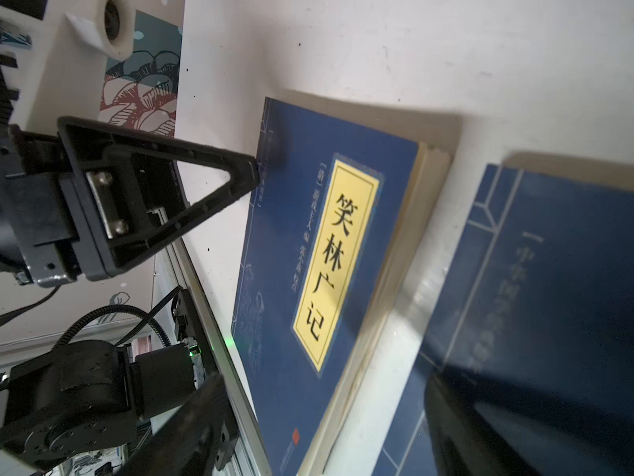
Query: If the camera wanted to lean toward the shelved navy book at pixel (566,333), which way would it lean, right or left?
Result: right
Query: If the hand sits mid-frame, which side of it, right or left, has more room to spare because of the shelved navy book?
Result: left
